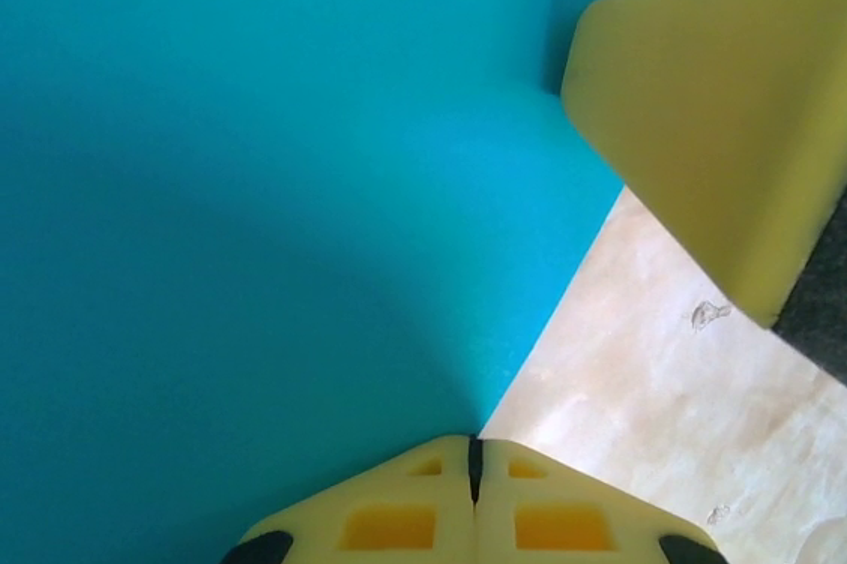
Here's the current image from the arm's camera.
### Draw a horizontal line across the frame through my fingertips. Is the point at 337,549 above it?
No.

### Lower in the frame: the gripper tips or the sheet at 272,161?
In the frame, the gripper tips appear lower than the sheet at 272,161.

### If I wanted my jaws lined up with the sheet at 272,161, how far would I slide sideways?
It comes to 2.2 cm to the left.

